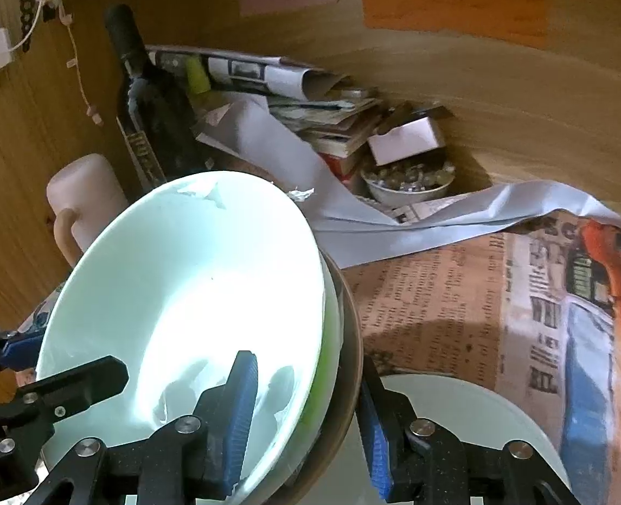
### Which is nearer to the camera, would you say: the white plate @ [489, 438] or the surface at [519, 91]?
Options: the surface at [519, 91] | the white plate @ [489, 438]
the white plate @ [489, 438]

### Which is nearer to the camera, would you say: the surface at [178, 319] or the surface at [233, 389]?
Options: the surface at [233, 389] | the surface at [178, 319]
the surface at [233, 389]

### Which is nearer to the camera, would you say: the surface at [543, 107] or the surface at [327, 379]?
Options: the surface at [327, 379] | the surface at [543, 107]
the surface at [327, 379]

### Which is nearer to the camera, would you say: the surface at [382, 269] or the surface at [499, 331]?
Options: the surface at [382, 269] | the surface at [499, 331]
the surface at [499, 331]

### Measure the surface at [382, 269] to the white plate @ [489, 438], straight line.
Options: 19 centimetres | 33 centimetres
19 centimetres

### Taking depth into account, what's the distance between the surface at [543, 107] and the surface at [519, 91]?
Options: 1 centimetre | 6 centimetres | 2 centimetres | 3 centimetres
3 centimetres

